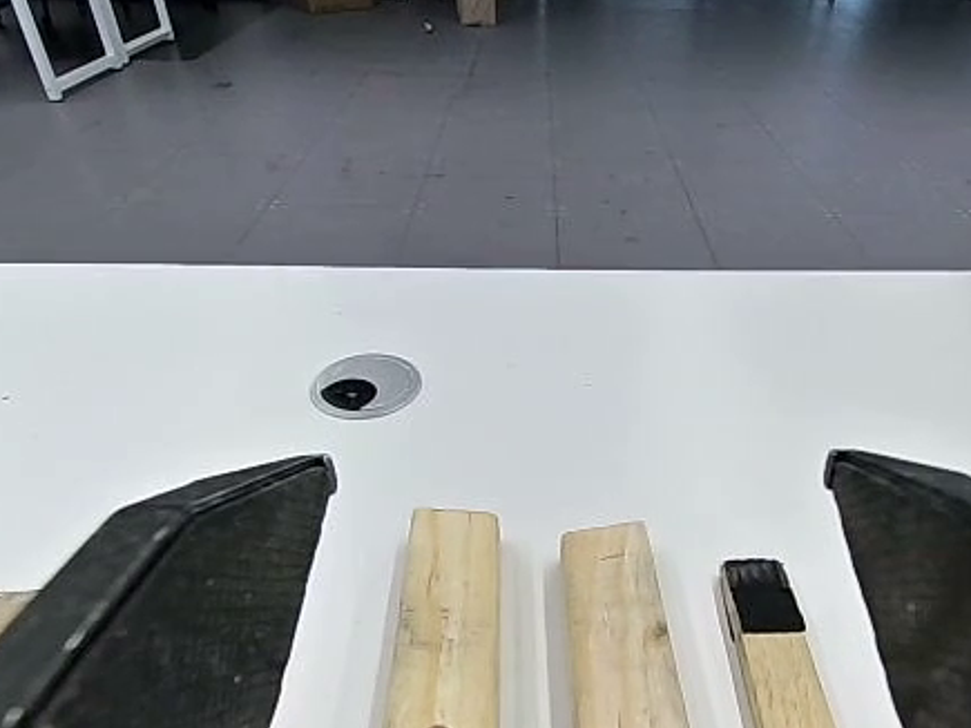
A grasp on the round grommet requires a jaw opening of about 58 millimeters.
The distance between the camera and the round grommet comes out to 370 millimeters.
